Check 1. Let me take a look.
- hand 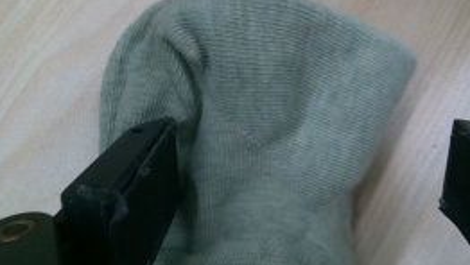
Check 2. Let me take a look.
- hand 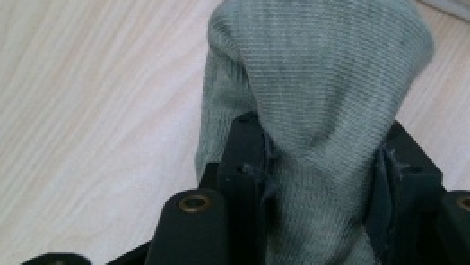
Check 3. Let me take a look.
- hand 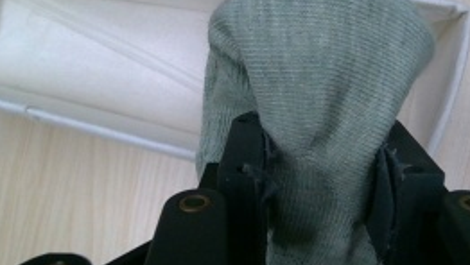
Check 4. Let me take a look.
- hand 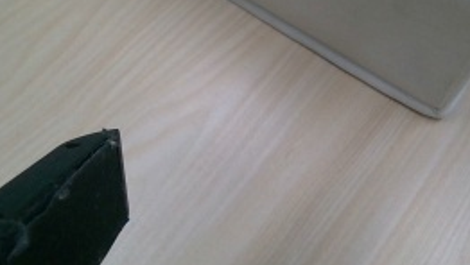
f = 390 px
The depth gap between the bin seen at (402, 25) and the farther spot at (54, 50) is 9.0 centimetres.
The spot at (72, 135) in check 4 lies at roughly 25.1 centimetres from the camera.
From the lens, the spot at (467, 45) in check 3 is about 16.0 centimetres away.
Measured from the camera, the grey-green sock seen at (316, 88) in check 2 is 8.9 centimetres away.
